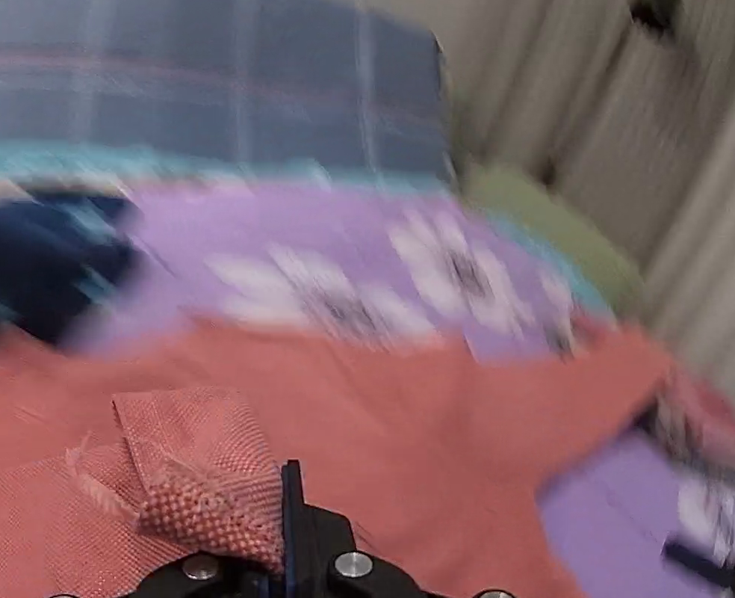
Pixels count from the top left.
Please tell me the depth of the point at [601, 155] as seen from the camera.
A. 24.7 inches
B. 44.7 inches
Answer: B. 44.7 inches
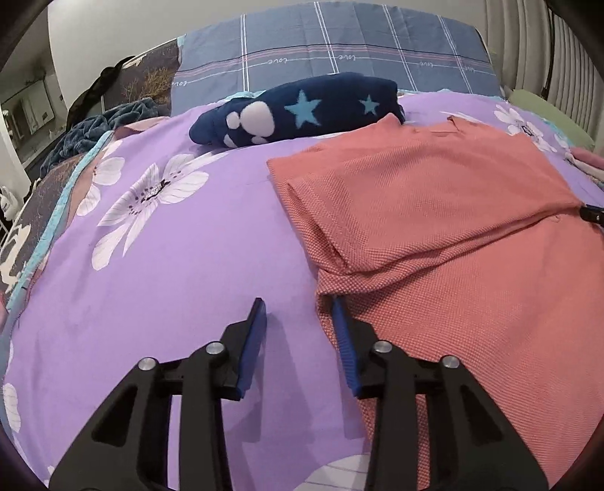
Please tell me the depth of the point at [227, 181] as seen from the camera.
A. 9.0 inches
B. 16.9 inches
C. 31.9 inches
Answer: A. 9.0 inches
